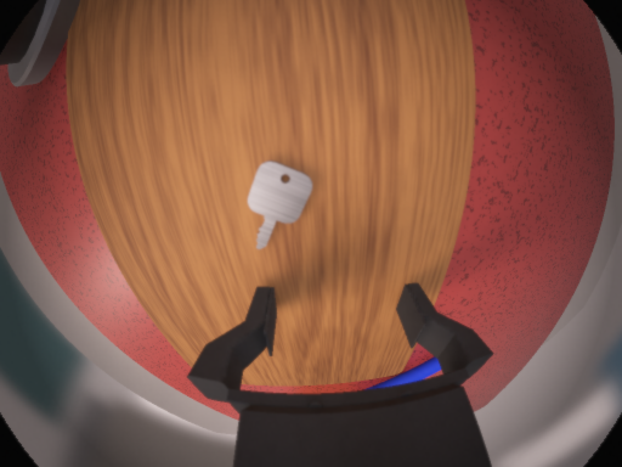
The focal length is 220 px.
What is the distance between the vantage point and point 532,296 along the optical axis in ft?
0.497

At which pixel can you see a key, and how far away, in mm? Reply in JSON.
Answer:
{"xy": [277, 196], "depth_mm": 91}

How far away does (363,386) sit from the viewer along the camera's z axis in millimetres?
204

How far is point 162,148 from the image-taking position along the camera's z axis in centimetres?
8.0

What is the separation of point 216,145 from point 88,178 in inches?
3.66

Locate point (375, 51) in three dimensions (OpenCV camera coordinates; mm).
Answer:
(25, -71, 64)

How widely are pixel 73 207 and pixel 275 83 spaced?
0.158 meters

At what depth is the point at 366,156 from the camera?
0.087 meters

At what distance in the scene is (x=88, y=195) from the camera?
87 millimetres

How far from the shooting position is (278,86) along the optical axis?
0.236ft

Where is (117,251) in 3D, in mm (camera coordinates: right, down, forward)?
(-127, 12, 107)

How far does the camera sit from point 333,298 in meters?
0.126

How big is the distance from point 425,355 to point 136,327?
280 mm

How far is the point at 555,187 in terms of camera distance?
0.091 m
